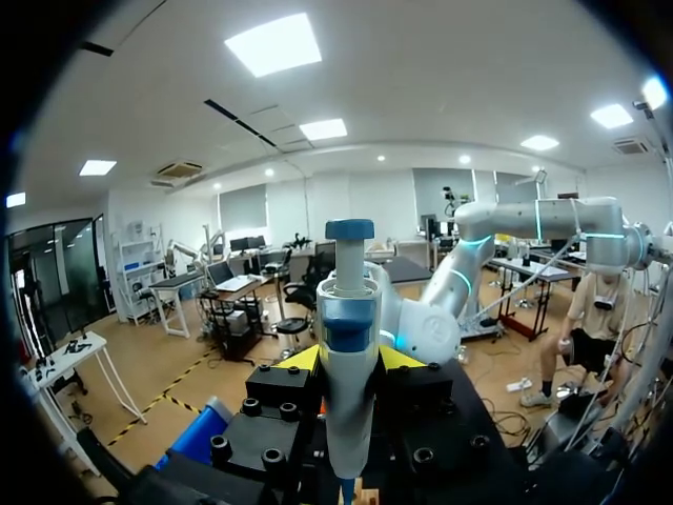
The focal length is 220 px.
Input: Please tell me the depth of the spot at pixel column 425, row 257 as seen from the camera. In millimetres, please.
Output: Approximately 5047 millimetres
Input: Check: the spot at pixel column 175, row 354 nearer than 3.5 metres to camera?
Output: Yes
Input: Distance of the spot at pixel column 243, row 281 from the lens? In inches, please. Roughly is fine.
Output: Approximately 85 inches
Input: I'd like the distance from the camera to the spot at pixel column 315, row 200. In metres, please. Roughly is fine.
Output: Approximately 5.02 metres
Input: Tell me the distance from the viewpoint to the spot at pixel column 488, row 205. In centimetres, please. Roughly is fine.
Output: Approximately 47 centimetres
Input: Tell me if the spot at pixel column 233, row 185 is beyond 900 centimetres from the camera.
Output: No
